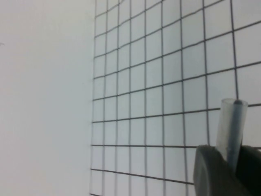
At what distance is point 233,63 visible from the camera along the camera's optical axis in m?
0.394

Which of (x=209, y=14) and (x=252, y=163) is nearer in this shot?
(x=252, y=163)

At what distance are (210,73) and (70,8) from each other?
0.399m

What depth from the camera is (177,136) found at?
454 millimetres

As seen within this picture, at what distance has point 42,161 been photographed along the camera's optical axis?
53.0cm

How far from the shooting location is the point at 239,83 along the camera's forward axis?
0.380 m

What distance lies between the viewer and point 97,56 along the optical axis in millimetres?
702

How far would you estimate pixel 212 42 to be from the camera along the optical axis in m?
0.431

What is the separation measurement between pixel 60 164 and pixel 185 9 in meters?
0.426

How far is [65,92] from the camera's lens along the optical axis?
0.590 metres

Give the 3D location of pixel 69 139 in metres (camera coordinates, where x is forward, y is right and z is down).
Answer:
(0.586, -0.140, 0.091)

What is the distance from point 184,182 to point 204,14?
30.3 centimetres

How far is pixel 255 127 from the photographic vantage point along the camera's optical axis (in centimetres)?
35.0

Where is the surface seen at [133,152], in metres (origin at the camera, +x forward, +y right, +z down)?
(0.535, 0.010, 0.112)

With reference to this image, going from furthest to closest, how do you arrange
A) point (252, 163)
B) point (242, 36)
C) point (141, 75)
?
1. point (141, 75)
2. point (242, 36)
3. point (252, 163)

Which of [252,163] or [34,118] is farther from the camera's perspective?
[34,118]

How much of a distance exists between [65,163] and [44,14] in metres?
0.345
